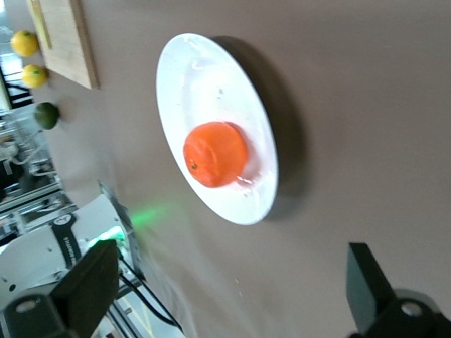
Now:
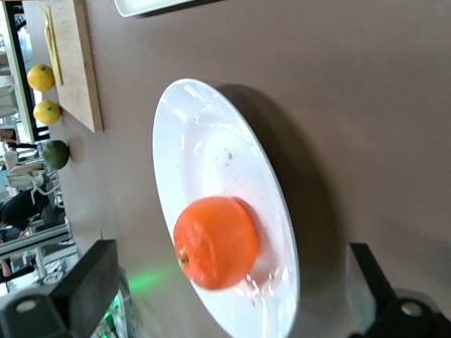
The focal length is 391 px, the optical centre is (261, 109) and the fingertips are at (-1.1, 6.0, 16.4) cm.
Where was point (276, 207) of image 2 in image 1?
[260, 123]
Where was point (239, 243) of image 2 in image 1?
[233, 151]
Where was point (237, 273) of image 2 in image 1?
[233, 172]
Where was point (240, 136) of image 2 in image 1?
[230, 74]
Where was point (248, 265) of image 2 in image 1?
[239, 167]
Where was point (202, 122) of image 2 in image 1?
[199, 67]
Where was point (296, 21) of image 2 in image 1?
out of view
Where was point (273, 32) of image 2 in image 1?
out of view
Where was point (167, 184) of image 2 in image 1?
[171, 120]
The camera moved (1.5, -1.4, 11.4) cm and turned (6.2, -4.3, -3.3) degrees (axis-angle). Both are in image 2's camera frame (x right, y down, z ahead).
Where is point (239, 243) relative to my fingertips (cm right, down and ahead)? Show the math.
Match in image 1: (233, 151)
Lens distortion: small
With the camera's turn undone = (233, 151) rotated by (-6.2, 4.3, 3.3) degrees = (259, 193)
Parallax in y = 193 - 243 = -50 px
Pixels from centre = 193 - 109 = 84 px
Depth = (focal length × move down - pixels from centre × move ahead) / parallax = (391 × (-1.4) - 84 × 11.4) / (-50) = (-547.4 - 957.6) / (-50) = -1505 / (-50) = 30.1 cm
Right of the camera = (x - centre x) × depth / focal length = (239 - 261) × 30.1 / 391 = -1.7 cm
Down from the camera = (y - centre y) × depth / focal length = (243 - 109) × 30.1 / 391 = 10.3 cm
From the fingertips = (right, down, depth) - fingertips = (-1.7, 10.3, 30.1) - (-1.1, 6.0, 16.4) = (-0.6, 4.3, 13.7) cm
Between the fingers? no
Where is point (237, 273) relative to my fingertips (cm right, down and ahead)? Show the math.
Match in image 1: (233, 172)
Lens distortion: small
With the camera's turn undone = (233, 172) rotated by (-6.2, 4.3, 3.3) degrees = (257, 215)
Parallax in y = 215 - 273 = -58 px
Pixels from centre = 215 - 109 = 106 px
Depth = (focal length × move down - pixels from centre × move ahead) / parallax = (391 × (-1.4) - 106 × 11.4) / (-58) = (-547.4 - 1208.4) / (-58) = -1755.8 / (-58) = 30.3 cm
Right of the camera = (x - centre x) × depth / focal length = (237 - 261) × 30.3 / 391 = -1.9 cm
Down from the camera = (y - centre y) × depth / focal length = (273 - 109) × 30.3 / 391 = 12.7 cm
From the fingertips = (right, down, depth) - fingertips = (-1.9, 12.7, 30.3) - (-1.1, 6.0, 16.4) = (-0.8, 6.7, 13.9) cm
Between the fingers? no
